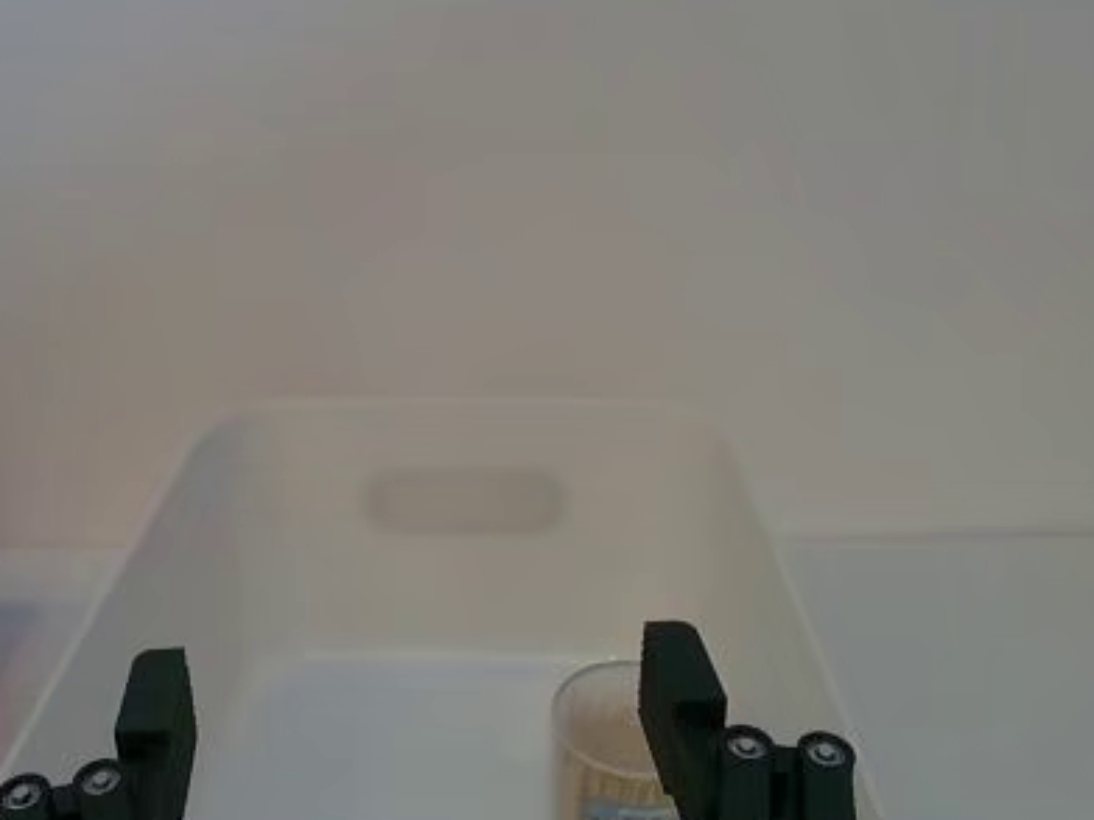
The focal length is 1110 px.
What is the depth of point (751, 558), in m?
0.34
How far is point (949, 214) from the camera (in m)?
0.46
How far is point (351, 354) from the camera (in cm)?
51.0
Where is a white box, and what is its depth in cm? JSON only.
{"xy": [384, 575], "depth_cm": 44.9}
